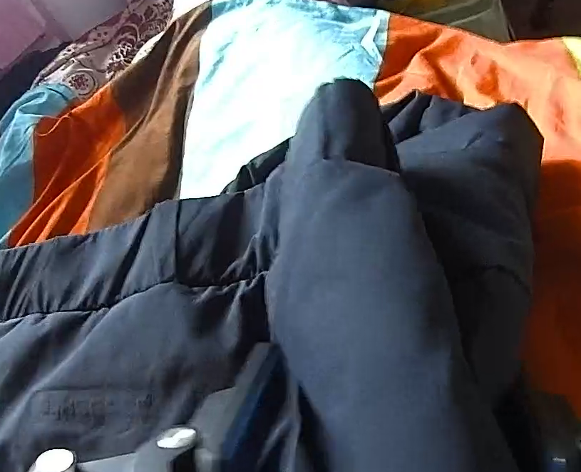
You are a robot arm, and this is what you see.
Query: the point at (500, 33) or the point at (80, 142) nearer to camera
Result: The point at (80, 142).
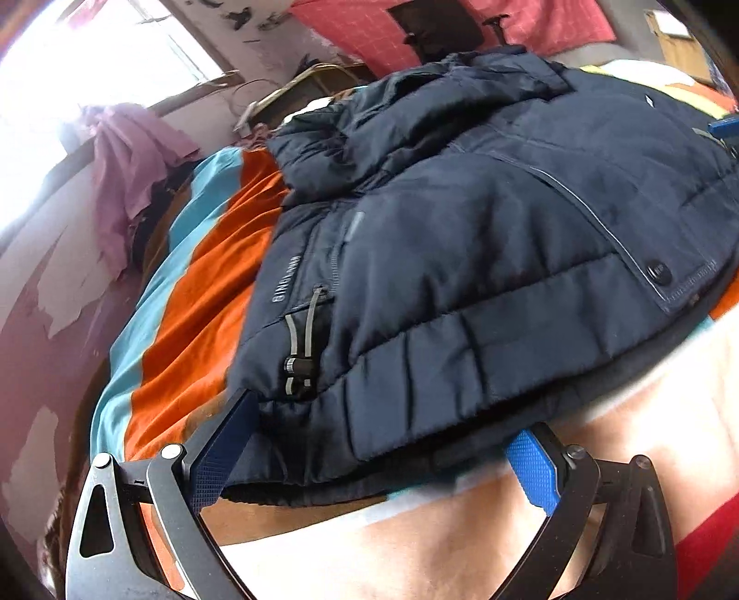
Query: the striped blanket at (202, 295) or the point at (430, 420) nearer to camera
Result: The point at (430, 420).
